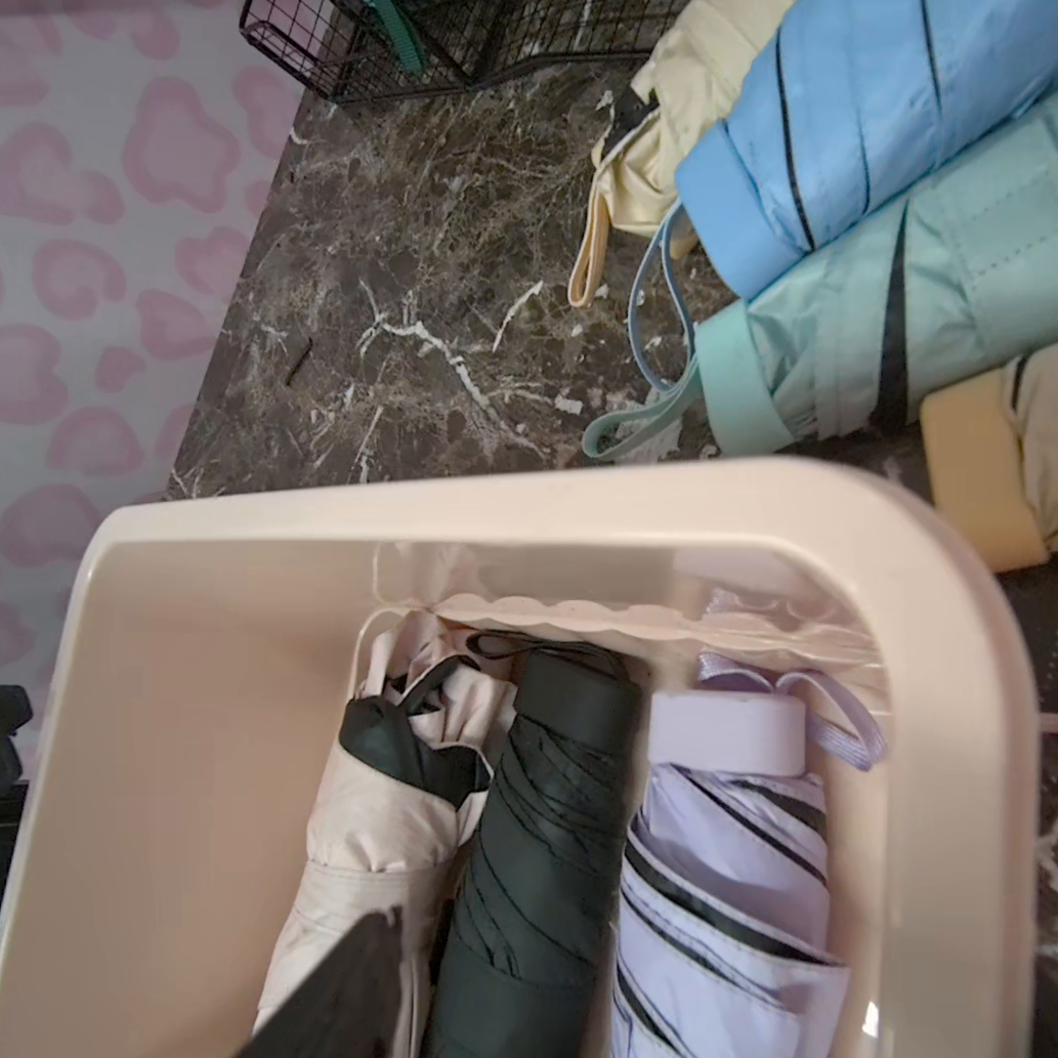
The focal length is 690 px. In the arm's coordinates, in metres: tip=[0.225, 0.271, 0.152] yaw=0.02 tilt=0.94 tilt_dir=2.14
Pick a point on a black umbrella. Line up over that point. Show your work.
Black umbrella: pixel (535, 902)
Spot straight below the gripper: (924, 871)
Offset right in the image ≈ -0.090 m
Offset up in the image ≈ -0.008 m
Image right, in the arm's axes = (cos(yaw), sin(yaw)) = (cos(0.02), sin(0.02)) = (1.000, 0.020)
Image up, in the arm's axes = (-sin(yaw), cos(yaw)) = (-0.020, 1.000)
Move = offset right * image right + offset up * image up = -0.090 * (1.000, 0.020) + (-0.008) * (-0.020, 1.000) = (-0.090, -0.010) m
New position = tip + move = (0.225, 0.271) + (-0.090, -0.010) = (0.135, 0.261) m
Distance to move = sqrt((-0.090)^2 + (-0.010)^2) = 0.091 m
Already lined up (within 0.02 m)? 0.091 >= 0.02, so no
